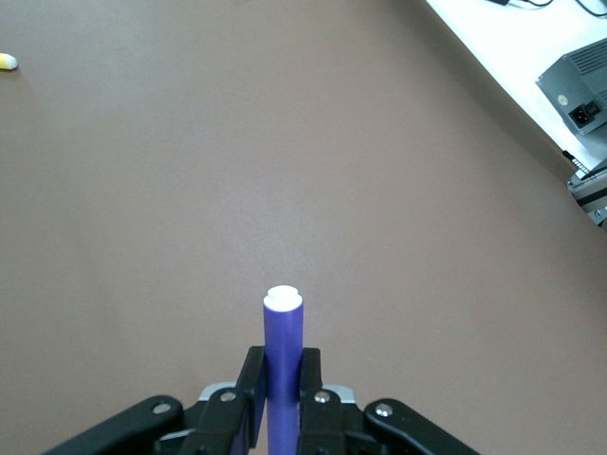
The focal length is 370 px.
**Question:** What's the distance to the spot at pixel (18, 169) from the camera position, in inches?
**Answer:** 15 inches from the camera.

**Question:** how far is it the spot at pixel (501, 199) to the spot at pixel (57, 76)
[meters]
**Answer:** 0.58 meters

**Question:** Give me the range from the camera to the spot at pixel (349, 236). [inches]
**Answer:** About 17 inches.

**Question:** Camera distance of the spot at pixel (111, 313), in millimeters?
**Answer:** The spot at pixel (111, 313) sits about 364 millimeters away.

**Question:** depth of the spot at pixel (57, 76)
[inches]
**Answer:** It's roughly 17 inches from the lens.

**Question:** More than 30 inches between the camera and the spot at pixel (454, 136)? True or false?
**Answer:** False.

